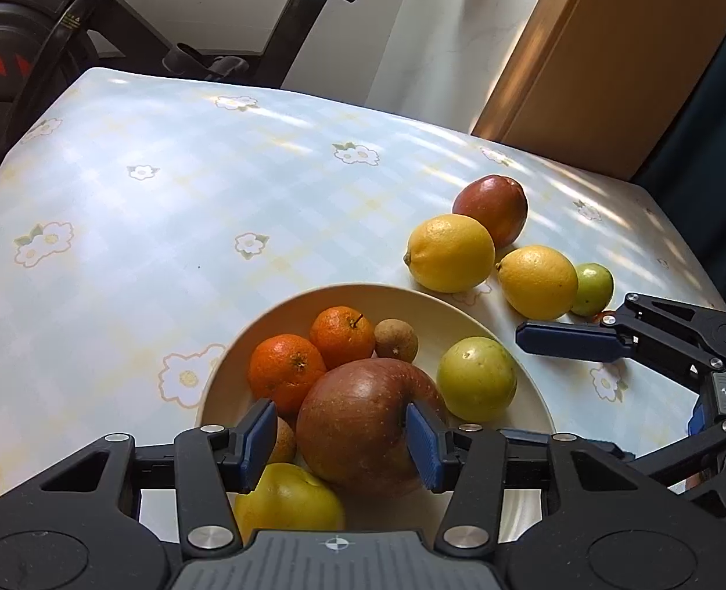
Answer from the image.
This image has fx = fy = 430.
Operator: How far away from the viewer does the small brown fruit at column 396, row 341 sit? Round it. Tell me briefly.
Robot: Maybe 24 cm.
Operator: Taking 26 cm as the threshold, is the exercise bike at column 27, row 59 beyond it from the camera? Return a boolean.
Robot: True
Operator: Compute the depth of the red fruit at column 492, row 201 in camera coordinates. Round it. Tell me briefly.
Robot: Looks like 33 cm.
Operator: Which of the wooden panel at column 608, row 42 and the cream bowl at column 459, row 319 is at the front, depth-wise? Tell me briefly.
Robot: It looks like the cream bowl is nearer.
Operator: Please tell me the depth of the flowered tablecloth at column 143, row 239 as seen from the camera. Round it. Tell me briefly.
Robot: The depth is 26 cm.
Operator: Along the camera's optical axis, how much farther is the small green fruit at column 595, row 281 than the large red-brown apple at column 361, row 425? Round it. Tell me briefly.
Robot: Something like 18 cm.
Operator: How do the spot at pixel column 168, row 173 and the spot at pixel column 208, row 130 compare, which is closer to the camera? Tell me briefly.
Robot: The spot at pixel column 168, row 173 is nearer.
